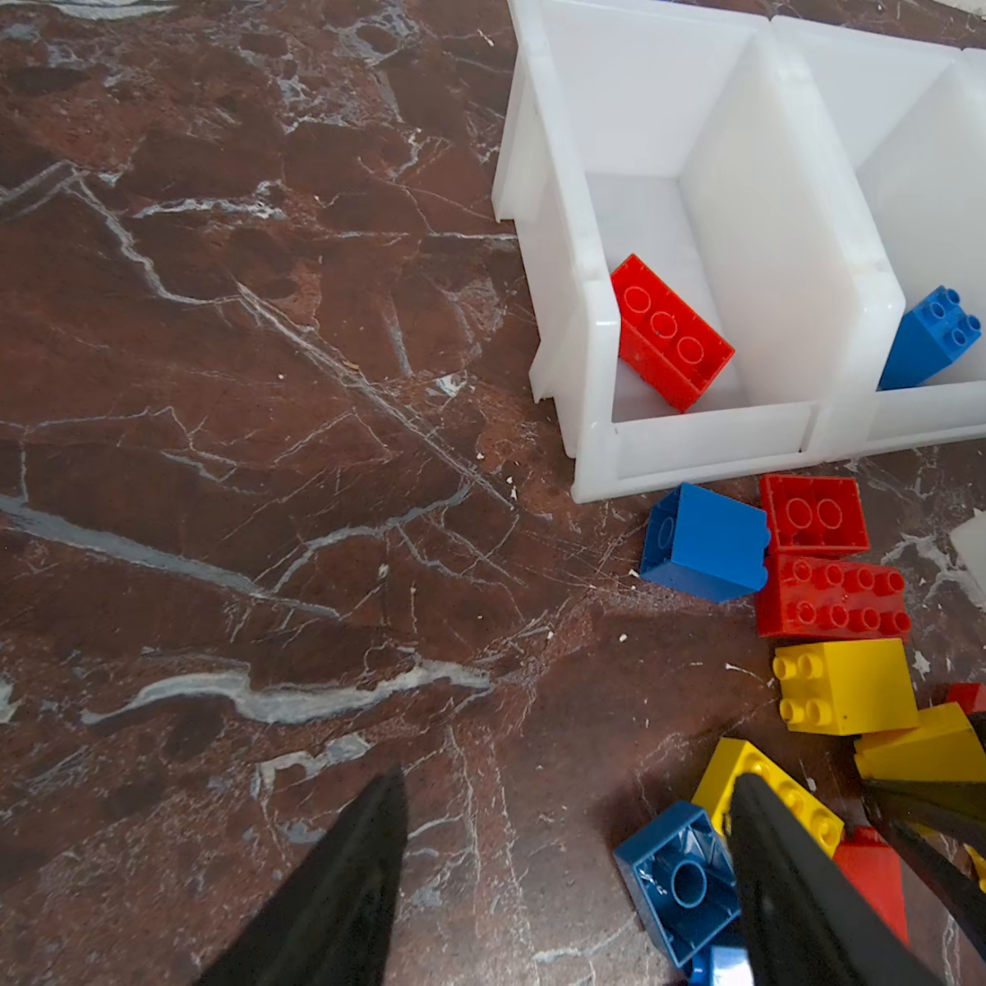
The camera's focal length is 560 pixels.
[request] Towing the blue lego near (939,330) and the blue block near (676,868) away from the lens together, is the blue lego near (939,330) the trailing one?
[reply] no
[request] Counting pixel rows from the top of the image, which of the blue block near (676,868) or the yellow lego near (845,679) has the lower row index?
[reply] the yellow lego
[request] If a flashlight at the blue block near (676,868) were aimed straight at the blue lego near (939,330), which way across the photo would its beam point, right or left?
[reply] right
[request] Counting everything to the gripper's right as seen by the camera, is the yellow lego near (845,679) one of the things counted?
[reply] yes
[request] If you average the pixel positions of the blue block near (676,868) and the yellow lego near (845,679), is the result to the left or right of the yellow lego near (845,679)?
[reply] left
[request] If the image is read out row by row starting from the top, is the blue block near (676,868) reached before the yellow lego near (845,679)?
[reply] no
